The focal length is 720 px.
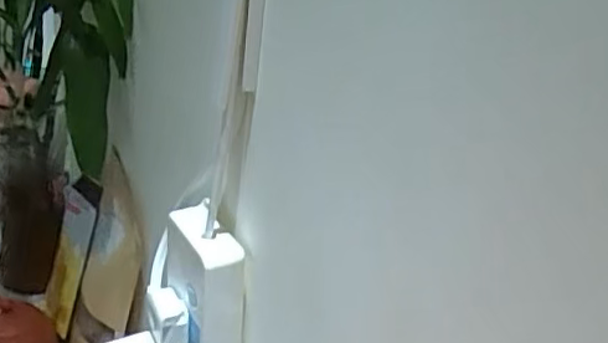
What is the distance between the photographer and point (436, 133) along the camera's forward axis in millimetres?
410

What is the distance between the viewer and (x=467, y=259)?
1.533 feet

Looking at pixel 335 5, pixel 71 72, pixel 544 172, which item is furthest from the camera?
pixel 71 72

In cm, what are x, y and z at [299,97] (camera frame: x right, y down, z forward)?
(-0.3, -4.4, 42.8)

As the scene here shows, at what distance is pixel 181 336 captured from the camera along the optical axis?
1.713ft

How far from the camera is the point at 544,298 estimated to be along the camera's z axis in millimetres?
469

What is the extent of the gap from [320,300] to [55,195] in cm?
57.5

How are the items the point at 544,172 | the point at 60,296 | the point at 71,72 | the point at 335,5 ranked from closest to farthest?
the point at 335,5
the point at 544,172
the point at 71,72
the point at 60,296

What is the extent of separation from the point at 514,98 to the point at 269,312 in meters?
0.245

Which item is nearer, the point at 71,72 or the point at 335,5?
the point at 335,5

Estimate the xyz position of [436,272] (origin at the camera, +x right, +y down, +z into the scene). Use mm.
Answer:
(86, 66, 478)

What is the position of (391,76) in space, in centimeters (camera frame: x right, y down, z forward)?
(4.6, -5.0, 38.1)

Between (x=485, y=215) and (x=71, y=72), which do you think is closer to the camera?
(x=485, y=215)

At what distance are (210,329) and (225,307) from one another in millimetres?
18

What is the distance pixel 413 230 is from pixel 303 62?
13.6 centimetres

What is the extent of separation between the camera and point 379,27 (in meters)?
0.349

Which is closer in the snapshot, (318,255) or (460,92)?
(460,92)

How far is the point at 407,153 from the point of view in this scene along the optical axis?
428 mm

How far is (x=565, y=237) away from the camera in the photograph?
1.449 feet

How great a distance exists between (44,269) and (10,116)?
235 mm

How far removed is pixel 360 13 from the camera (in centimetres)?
34.0

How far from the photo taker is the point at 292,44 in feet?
1.300

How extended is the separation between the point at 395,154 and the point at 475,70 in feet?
0.287
